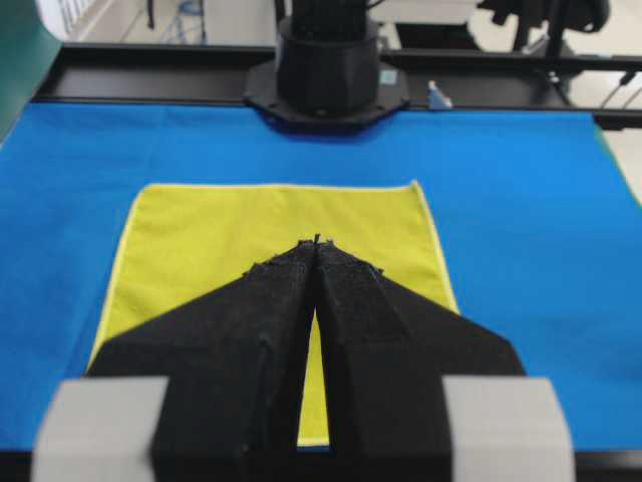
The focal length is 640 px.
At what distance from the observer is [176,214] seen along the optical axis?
1.900 feet

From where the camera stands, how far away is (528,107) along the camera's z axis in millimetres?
741

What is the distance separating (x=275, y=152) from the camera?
664 millimetres

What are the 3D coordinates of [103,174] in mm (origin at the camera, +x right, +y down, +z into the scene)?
(-204, -62, 633)

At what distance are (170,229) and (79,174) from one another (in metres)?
0.136

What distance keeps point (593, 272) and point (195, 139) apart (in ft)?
1.357

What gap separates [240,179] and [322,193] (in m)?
0.086

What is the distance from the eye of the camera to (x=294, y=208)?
1.916 feet

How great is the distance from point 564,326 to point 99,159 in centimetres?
61.6

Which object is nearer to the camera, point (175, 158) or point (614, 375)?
point (614, 375)

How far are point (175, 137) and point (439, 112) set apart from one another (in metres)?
0.299

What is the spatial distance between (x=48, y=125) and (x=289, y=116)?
264 millimetres

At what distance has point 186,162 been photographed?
2.135ft

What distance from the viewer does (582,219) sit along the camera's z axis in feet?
1.908

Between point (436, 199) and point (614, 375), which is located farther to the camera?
point (436, 199)

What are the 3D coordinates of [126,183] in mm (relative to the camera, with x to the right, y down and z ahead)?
(-178, -52, 623)

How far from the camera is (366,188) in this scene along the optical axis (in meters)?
0.610

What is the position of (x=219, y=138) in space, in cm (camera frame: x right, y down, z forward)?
(-9.7, -10.6, 68.4)

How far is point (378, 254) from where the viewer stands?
534mm

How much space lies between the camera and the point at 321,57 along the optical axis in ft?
2.157

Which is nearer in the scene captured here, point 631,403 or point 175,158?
point 631,403
